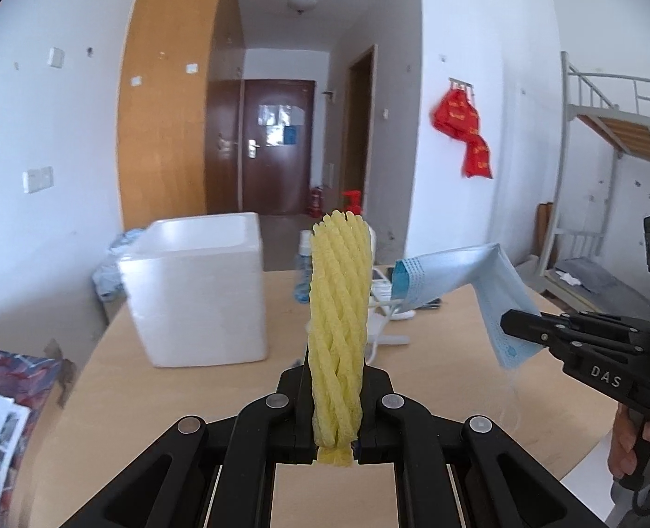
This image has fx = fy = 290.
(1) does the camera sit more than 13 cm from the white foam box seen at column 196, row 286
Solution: Yes
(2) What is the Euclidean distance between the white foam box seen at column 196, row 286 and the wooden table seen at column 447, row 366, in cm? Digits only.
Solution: 35
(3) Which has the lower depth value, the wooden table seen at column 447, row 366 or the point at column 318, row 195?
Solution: wooden table seen at column 447, row 366
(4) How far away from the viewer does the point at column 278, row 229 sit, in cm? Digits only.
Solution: 359
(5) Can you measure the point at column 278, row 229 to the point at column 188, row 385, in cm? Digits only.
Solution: 335
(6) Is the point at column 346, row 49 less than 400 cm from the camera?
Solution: Yes
